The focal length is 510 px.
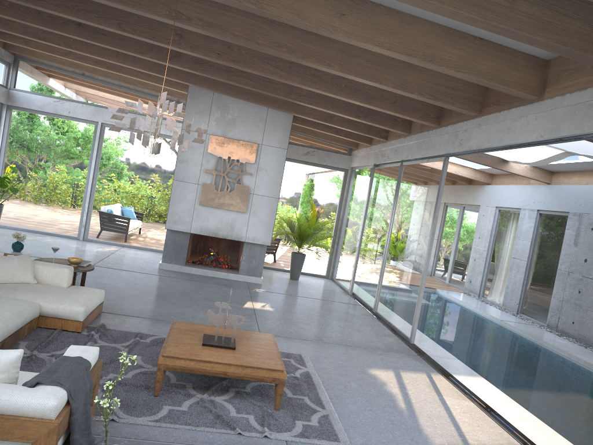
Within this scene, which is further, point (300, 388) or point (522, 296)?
point (522, 296)

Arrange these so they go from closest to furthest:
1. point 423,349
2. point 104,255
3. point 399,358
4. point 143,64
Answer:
point 399,358, point 423,349, point 143,64, point 104,255

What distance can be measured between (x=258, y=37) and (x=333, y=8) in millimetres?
1321

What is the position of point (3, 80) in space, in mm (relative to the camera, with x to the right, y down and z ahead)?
(-6281, -3032, 10998)

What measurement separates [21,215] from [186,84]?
16.1 ft

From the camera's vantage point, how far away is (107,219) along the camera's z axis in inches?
460

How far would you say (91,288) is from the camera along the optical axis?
604 centimetres

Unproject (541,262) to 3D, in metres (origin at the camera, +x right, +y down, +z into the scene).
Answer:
(5.49, 0.89, 11.49)

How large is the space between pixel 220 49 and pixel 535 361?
6.59 meters

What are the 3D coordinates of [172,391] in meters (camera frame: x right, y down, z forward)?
(-1.03, 1.40, 4.25)

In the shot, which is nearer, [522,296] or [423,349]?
[423,349]

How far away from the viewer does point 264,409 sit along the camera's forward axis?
4.22 meters

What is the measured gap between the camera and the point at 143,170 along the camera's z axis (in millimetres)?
11705

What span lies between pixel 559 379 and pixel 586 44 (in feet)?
16.8

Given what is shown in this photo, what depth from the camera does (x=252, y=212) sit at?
32.7 feet

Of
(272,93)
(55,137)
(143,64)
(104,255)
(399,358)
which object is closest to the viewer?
(399,358)

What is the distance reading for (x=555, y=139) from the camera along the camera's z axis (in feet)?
15.7

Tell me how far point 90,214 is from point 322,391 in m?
8.48

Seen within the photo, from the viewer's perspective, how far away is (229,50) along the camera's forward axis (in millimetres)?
6821

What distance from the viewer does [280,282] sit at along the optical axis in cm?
1068

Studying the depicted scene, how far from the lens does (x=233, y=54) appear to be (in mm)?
6834

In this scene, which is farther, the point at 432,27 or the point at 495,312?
the point at 495,312

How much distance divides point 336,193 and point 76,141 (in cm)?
603
